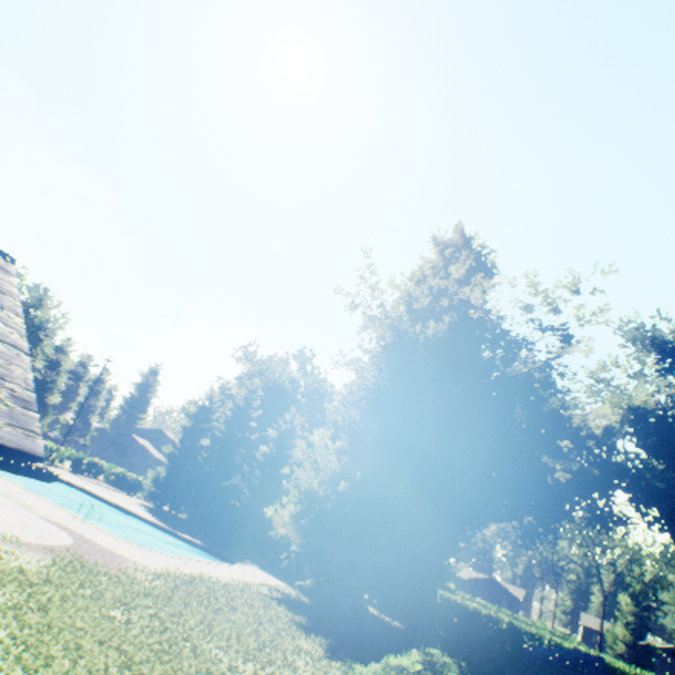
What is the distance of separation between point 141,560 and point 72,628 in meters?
10.2

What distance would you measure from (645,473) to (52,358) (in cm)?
7481

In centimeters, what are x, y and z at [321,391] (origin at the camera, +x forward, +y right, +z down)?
(6865, -229, 793)

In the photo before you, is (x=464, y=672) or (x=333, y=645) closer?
(x=464, y=672)

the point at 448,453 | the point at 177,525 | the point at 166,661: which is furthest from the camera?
the point at 177,525

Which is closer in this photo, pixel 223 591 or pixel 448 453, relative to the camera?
pixel 223 591

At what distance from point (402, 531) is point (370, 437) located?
18.2 ft

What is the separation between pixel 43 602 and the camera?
36.5 feet

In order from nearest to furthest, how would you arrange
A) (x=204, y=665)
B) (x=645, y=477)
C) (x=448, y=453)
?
1. (x=204, y=665)
2. (x=448, y=453)
3. (x=645, y=477)

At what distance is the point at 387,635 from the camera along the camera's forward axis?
78.4 ft

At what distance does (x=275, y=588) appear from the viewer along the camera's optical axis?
81.9 ft

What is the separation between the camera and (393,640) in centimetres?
2382

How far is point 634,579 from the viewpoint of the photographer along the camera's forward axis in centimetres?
6862

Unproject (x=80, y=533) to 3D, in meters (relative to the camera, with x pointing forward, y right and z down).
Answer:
(20.34, -10.94, 8.40)

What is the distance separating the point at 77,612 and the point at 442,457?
2041cm

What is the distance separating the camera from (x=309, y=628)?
740 inches

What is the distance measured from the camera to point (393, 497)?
2362 centimetres

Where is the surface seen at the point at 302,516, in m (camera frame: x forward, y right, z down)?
(26.83, -1.92, 10.02)

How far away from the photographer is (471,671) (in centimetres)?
1533

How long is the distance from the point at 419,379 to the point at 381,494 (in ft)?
21.2

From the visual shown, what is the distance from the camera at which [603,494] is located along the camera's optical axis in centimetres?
4465

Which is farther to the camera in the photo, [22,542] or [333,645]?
[333,645]

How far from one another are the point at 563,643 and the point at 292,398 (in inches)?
1658
